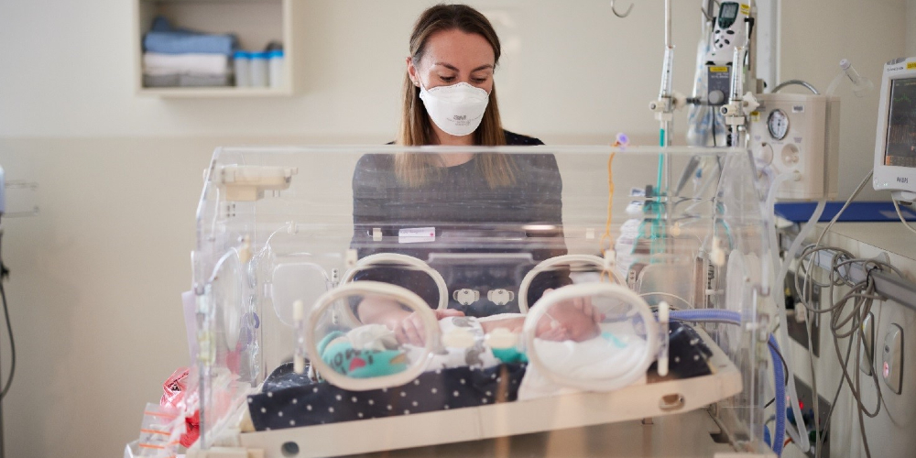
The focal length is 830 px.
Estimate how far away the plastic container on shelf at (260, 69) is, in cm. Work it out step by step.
Opposite edges: (259, 51), (259, 88)
Actual span: about 12.6 cm
Span in the image = 88 - 51 = 37 px
Depth = focal length * actual span / span in the image = 830 * 12.6 / 37 = 282.6 cm
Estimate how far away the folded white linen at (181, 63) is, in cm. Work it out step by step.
Opposite edges: (143, 63), (230, 65)
Actual span: about 29.3 cm
Span in the image = sqrt((230 - 143)^2 + (65 - 63)^2) = 87 px
Depth = focal length * actual span / span in the image = 830 * 29.3 / 87 = 279.5 cm
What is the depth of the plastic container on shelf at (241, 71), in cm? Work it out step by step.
Opposite edges: (241, 50), (242, 88)
Actual span: about 13.1 cm
Span in the image = sqrt((242 - 241)^2 + (88 - 50)^2) = 38 px
Depth = focal length * actual span / span in the image = 830 * 13.1 / 38 = 286.1 cm
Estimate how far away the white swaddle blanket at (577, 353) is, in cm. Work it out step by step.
Opposite edges: (525, 372), (646, 353)
Actual span: about 18.9 cm
Span in the image = sqrt((646 - 525)^2 + (372 - 353)^2) = 122 px
Depth = focal length * actual span / span in the image = 830 * 18.9 / 122 = 128.6 cm
